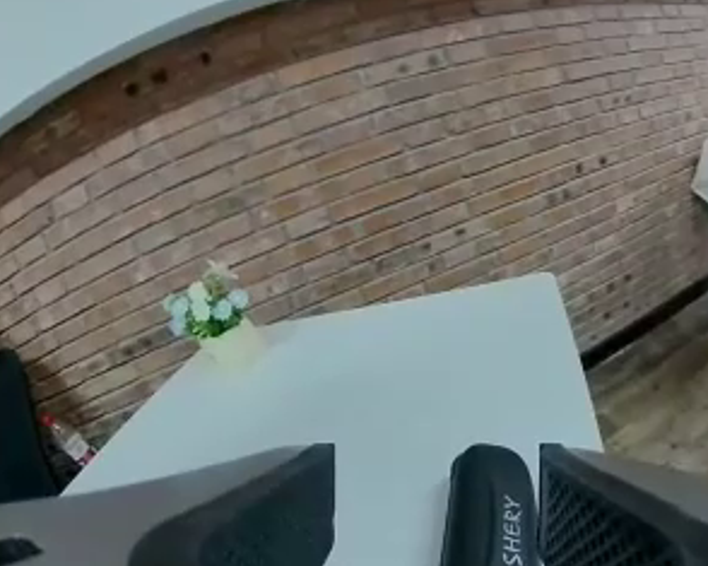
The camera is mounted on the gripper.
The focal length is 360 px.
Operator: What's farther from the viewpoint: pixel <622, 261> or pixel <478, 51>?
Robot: Pixel <622, 261>
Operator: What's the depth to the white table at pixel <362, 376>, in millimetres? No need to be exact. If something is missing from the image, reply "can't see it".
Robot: 550mm
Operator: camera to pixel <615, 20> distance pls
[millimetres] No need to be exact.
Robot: 834mm
